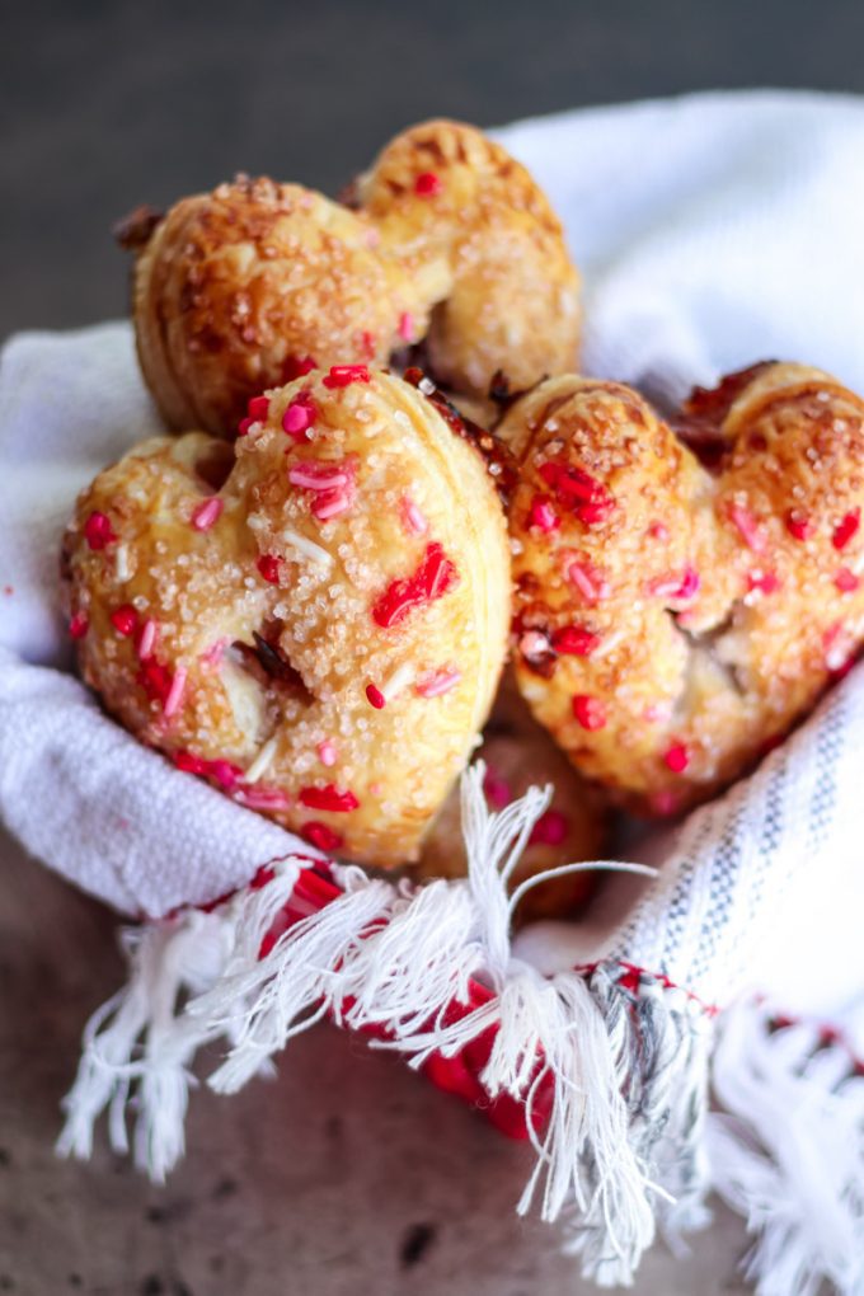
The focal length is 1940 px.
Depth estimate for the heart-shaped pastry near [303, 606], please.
0.276 meters.
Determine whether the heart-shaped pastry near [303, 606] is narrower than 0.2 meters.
Yes.
